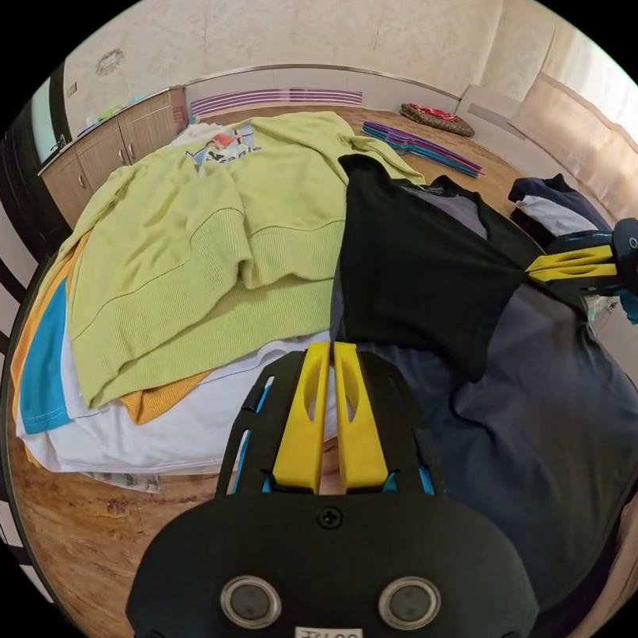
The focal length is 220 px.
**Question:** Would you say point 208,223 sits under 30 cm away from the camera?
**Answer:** Yes

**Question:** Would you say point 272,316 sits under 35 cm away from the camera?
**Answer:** Yes

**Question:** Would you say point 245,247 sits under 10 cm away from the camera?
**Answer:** No

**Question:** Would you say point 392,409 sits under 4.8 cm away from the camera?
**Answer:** No

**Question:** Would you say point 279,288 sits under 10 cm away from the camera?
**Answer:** No

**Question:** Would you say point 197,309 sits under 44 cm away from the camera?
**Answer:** Yes

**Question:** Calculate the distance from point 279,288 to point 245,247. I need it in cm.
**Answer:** Approximately 5.4 cm

